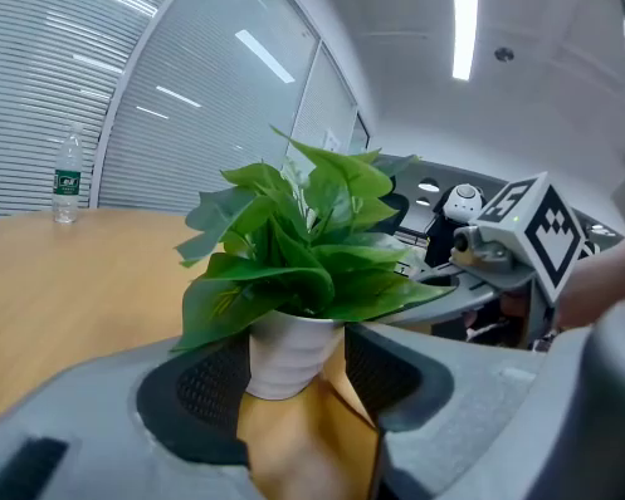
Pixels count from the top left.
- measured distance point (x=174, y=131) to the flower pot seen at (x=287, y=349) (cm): 96.9
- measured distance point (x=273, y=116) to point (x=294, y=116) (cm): 23.7
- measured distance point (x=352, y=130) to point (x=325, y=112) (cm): 78.1
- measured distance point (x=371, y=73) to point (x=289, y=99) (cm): 206.5
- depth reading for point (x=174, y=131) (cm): 61.5
